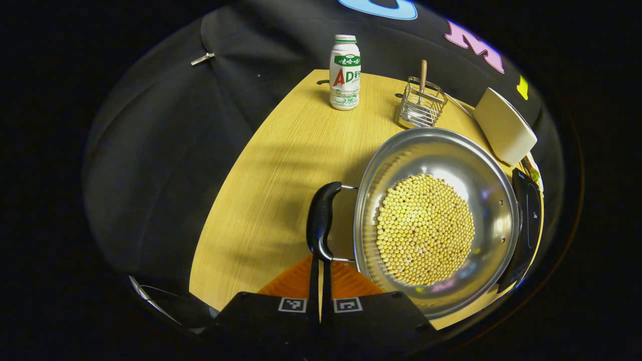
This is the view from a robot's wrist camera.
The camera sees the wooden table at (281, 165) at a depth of 24 centimeters.
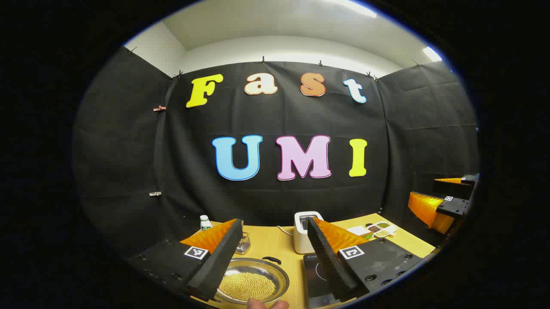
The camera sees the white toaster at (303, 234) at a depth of 44 centimeters.
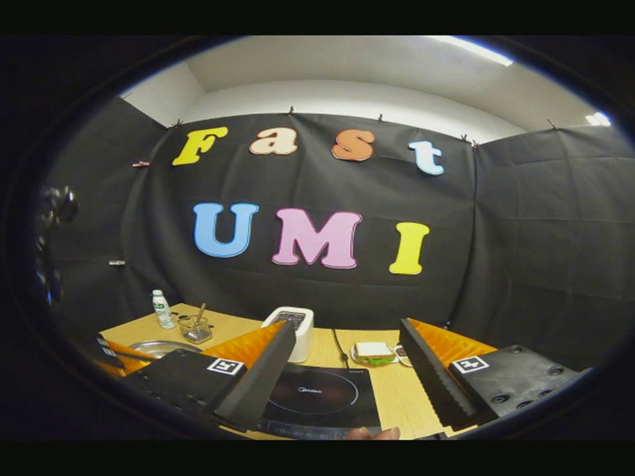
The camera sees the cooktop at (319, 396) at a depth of 30 centimeters.
